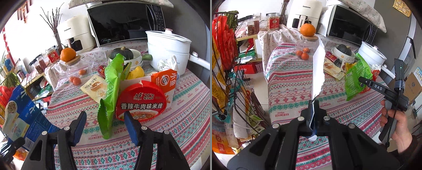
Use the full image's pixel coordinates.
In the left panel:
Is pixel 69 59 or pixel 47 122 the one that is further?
pixel 69 59

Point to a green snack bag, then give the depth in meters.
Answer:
[111,94], 0.108 meters

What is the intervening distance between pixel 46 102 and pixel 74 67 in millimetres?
642

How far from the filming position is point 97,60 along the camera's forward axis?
18.90 inches

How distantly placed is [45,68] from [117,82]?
74.4 centimetres

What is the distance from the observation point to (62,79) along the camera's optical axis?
0.488 m

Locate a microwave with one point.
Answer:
(124, 23)

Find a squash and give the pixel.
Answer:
(121, 53)

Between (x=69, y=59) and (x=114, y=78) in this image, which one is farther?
(x=69, y=59)

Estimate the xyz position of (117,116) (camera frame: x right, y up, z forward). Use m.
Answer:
(0.026, -0.055, 0.173)

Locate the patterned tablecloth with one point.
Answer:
(177,117)

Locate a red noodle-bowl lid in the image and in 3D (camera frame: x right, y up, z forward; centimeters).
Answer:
[141, 100], at (6.8, -1.6, 14.1)

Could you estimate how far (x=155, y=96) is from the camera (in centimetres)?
13.0

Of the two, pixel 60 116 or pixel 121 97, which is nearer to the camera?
pixel 121 97

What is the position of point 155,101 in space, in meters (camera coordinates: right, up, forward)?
(0.099, -0.019, 0.136)

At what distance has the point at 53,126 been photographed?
0.185m

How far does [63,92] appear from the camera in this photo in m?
0.375

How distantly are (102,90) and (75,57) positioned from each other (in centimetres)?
22.0

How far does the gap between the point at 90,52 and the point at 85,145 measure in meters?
0.479

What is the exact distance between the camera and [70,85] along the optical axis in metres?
0.404

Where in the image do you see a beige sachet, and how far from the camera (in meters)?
(94,88), 0.307 meters

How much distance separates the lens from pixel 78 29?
379 mm

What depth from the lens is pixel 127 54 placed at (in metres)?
0.291
